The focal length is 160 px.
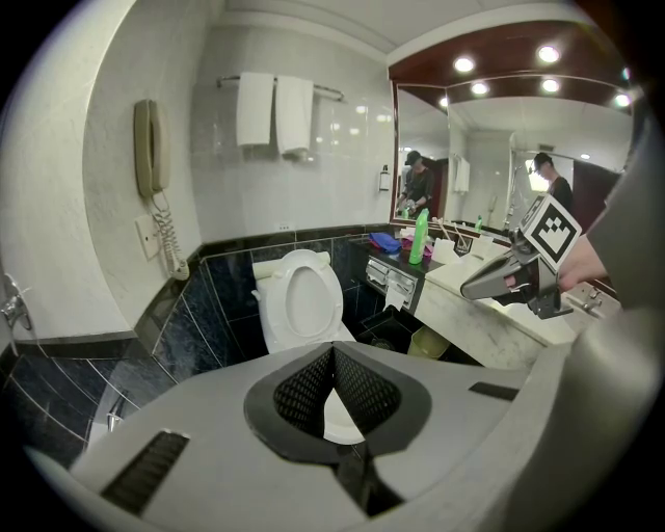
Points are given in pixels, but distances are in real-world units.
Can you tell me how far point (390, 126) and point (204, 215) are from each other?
1213mm

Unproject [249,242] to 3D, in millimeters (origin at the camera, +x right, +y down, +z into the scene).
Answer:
(-399, -109, 715)

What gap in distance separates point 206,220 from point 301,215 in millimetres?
462

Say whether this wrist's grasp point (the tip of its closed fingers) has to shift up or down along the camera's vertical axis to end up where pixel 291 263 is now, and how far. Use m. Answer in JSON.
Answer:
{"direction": "up", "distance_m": 0.059}

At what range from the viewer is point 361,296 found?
1250 millimetres

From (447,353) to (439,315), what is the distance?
481 millimetres

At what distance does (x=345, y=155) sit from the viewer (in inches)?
30.24

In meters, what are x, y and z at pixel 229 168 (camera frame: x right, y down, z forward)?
(-0.444, -0.418, 0.549)

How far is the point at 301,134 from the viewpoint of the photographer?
0.55 m

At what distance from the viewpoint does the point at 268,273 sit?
740 mm

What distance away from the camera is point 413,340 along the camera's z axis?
849mm

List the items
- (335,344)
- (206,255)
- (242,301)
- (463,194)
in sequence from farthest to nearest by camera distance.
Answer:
(463,194) > (242,301) > (206,255) > (335,344)

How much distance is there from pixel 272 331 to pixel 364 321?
0.98m

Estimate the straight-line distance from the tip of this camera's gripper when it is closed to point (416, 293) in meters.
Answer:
0.63

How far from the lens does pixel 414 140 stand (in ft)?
2.78

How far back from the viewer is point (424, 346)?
0.87m

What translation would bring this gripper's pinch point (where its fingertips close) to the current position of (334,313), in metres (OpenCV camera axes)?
(0.005, 0.180, 0.625)

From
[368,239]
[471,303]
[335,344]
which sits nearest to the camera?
[335,344]

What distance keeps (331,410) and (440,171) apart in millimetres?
1408

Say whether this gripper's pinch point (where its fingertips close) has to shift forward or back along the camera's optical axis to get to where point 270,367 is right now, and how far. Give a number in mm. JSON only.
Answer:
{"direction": "back", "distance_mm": 39}

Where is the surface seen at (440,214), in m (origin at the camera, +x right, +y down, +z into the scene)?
(0.771, -0.357, 0.957)

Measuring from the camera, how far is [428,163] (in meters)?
0.88

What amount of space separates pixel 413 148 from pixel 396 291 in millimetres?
990

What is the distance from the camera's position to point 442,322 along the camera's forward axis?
0.53 meters

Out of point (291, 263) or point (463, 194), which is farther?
point (463, 194)

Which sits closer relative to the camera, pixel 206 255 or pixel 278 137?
pixel 278 137
